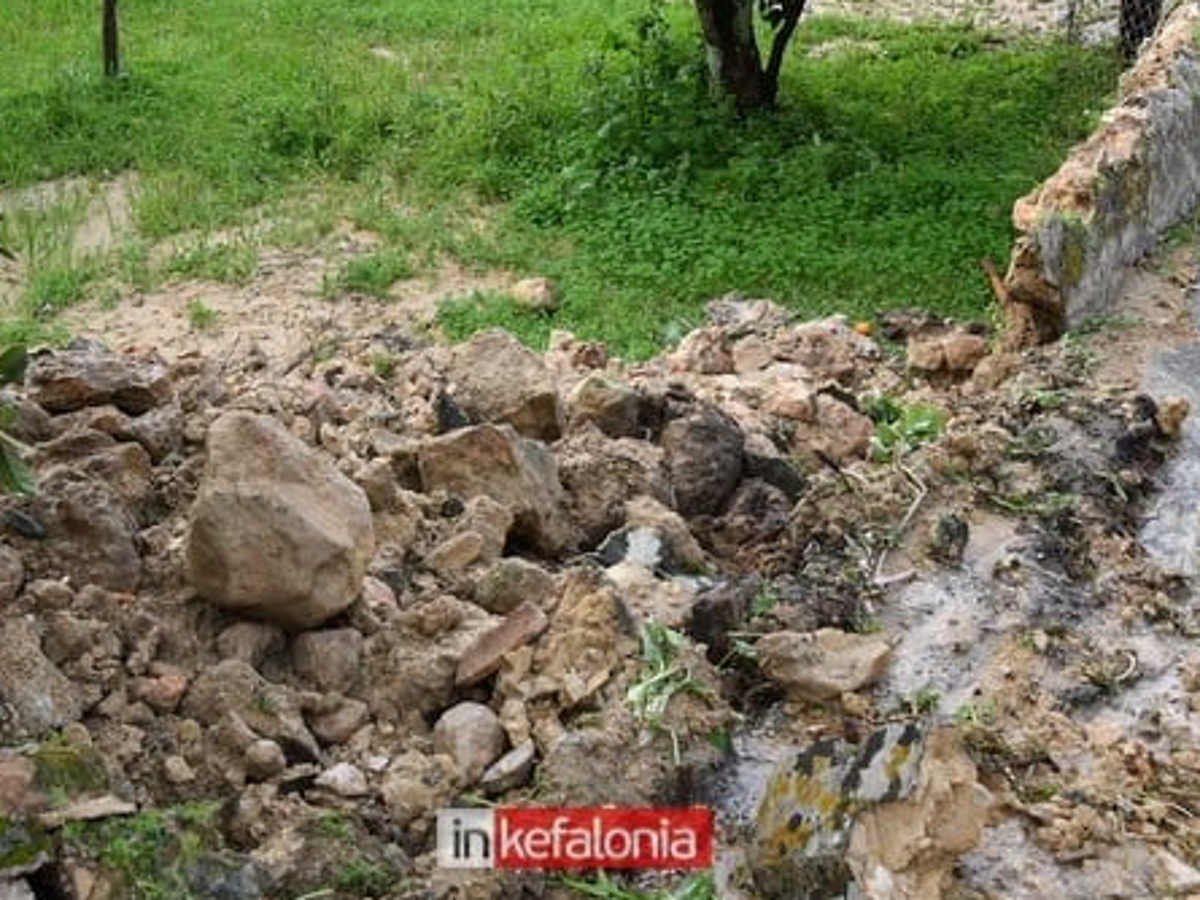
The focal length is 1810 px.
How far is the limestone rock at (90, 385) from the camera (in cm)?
415.2
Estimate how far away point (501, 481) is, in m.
4.043
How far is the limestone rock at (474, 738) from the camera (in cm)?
318.2
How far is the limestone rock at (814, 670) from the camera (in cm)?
354.1
